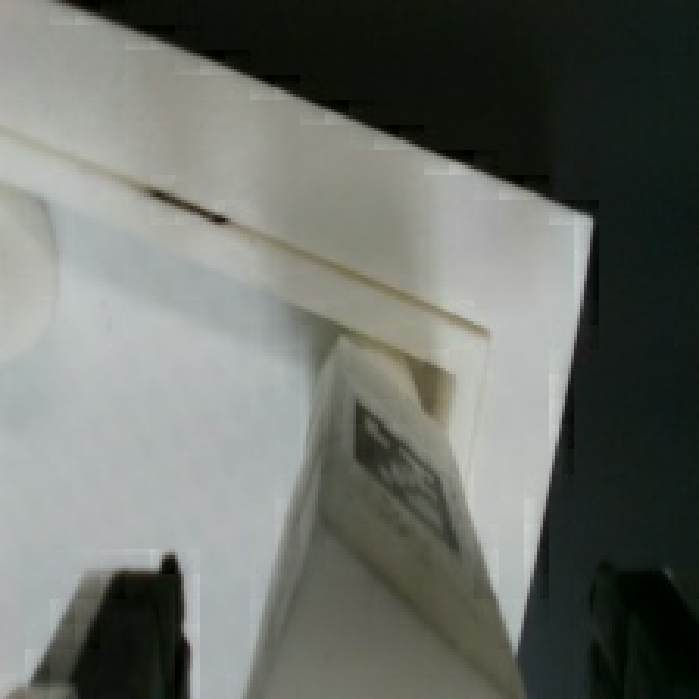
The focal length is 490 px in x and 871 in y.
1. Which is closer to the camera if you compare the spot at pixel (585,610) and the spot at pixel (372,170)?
Closer: the spot at pixel (372,170)
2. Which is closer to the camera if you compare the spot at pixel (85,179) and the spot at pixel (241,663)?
Closer: the spot at pixel (85,179)
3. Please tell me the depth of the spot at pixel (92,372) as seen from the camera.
About 6.0 inches from the camera.
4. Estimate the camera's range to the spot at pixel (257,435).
Maybe 6.0 inches.
